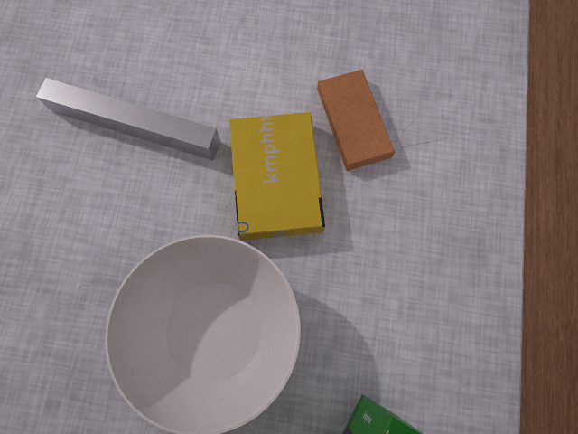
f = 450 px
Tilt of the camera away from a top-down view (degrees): 15
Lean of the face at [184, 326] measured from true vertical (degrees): 90
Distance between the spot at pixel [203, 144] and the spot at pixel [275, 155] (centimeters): 5.1
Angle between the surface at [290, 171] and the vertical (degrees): 90
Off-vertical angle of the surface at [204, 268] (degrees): 45
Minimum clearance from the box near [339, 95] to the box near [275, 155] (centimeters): 1.4
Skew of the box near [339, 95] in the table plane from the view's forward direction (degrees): 17
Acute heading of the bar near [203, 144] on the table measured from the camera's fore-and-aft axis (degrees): 73
